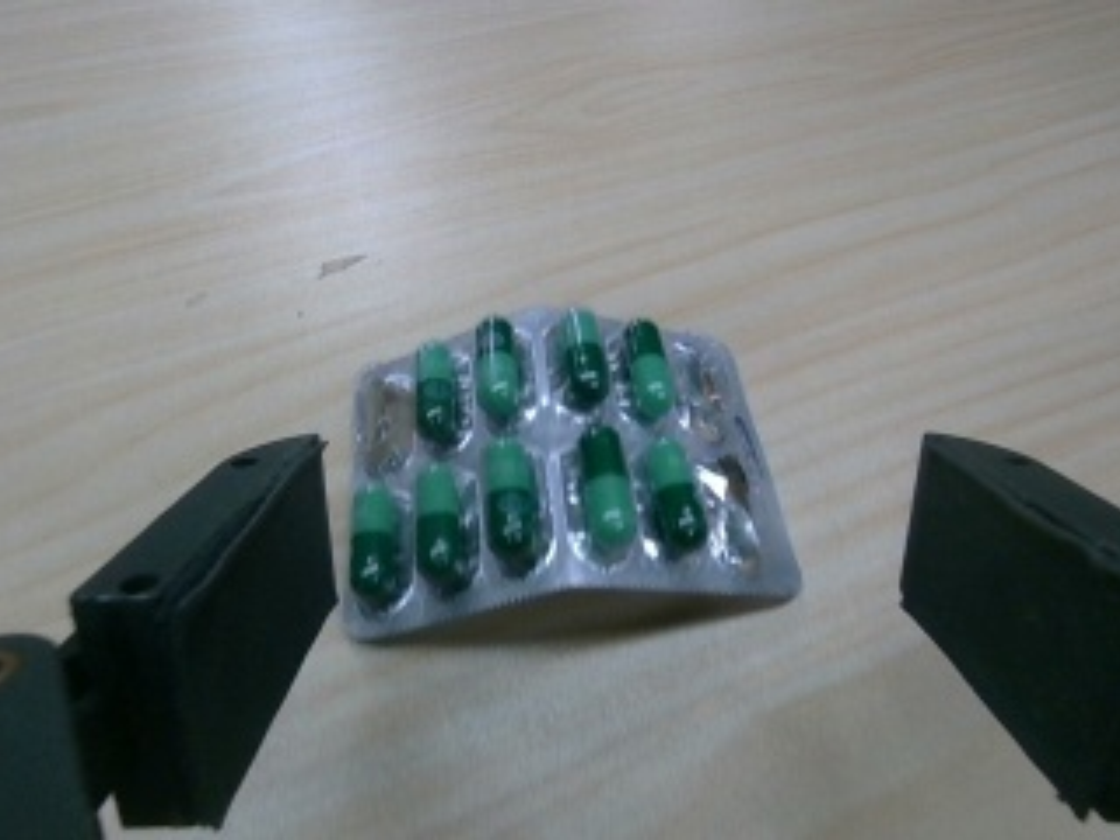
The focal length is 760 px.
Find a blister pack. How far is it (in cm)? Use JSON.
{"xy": [561, 474], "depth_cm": 12.5}
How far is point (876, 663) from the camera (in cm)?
12.7
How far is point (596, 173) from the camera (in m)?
0.197
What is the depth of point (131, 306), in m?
0.168
